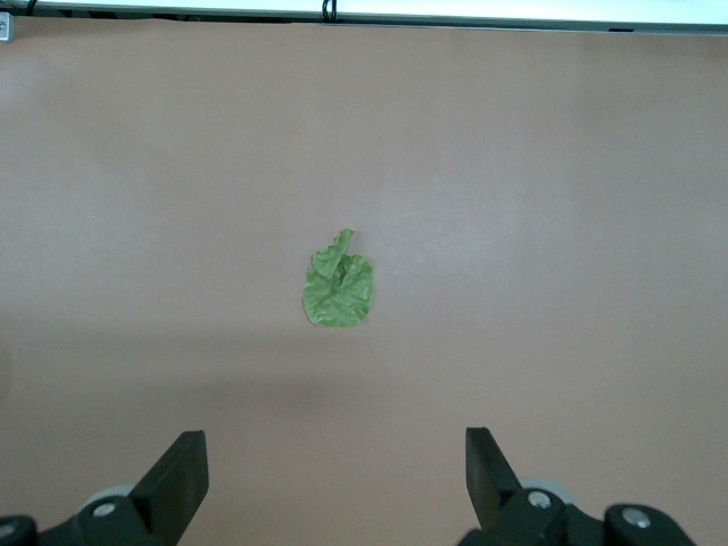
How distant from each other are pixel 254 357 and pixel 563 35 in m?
0.652

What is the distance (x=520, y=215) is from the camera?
63.5cm

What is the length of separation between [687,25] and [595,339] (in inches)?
18.50

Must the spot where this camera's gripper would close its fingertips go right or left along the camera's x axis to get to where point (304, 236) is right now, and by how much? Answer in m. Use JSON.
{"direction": "left", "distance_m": 0.080}

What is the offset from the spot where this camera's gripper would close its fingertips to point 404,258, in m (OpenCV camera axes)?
(0.065, -0.083, 0.473)

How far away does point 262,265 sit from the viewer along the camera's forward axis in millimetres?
639

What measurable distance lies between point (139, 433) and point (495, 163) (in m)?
0.652

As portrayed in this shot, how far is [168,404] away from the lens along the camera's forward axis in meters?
0.638

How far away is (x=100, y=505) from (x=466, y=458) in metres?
0.107

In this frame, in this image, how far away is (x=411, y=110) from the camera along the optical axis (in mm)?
638

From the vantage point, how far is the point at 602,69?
636 mm

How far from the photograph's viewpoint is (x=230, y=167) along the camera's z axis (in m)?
0.640

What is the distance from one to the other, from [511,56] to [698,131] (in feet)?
0.964

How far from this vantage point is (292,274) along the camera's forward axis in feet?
2.093

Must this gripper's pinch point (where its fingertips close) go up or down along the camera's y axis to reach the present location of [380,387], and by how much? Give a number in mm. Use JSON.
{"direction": "down", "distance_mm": 103}

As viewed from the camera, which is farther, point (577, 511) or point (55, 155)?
point (55, 155)

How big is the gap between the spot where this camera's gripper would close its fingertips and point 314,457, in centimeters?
51.9

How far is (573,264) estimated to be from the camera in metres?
0.634

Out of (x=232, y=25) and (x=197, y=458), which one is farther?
(x=232, y=25)

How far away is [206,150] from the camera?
2.100ft

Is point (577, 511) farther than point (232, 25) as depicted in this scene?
No

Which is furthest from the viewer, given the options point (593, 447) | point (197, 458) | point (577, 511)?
point (593, 447)

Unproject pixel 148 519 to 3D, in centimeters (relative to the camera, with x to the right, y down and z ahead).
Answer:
(-5.6, 6.3, 11.2)

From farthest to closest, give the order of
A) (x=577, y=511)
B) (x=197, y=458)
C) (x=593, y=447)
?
(x=593, y=447) > (x=197, y=458) > (x=577, y=511)

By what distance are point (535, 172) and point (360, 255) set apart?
28.1 cm

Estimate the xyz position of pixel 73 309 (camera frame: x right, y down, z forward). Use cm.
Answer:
(-43.1, 5.2, 64.0)

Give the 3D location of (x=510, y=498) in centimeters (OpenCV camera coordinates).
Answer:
(3.7, 5.7, 11.1)
